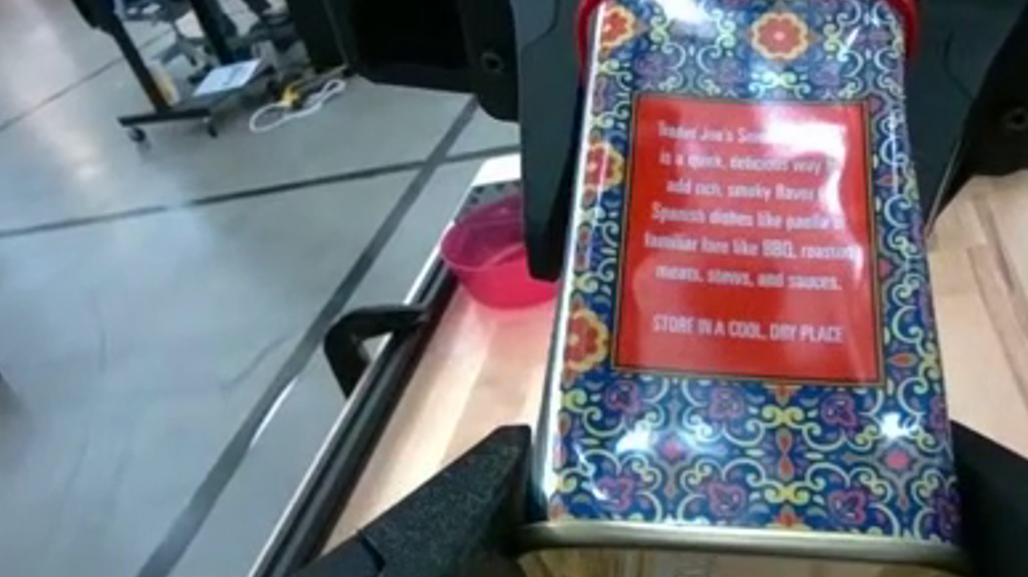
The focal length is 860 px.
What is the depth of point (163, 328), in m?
2.61
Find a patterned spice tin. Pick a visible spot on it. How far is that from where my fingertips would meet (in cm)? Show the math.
Where the fingertips would meet: pixel (719, 459), depth: about 11.0 cm
Patterned spice tin: pixel (747, 482), depth: about 8.4 cm
Forward = object depth - fingertip depth = 8.4 - 11.0 = -2.6 cm
Right of the fingertips: about 0.0 cm
Down from the fingertips: about -0.2 cm
Total distance = sqrt(forward^2 + right^2 + down^2) = sqrt((-2.6)^2 + 0.0^2 + (-0.2)^2) = 2.6 cm
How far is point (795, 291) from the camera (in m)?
0.09
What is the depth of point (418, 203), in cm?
291.8
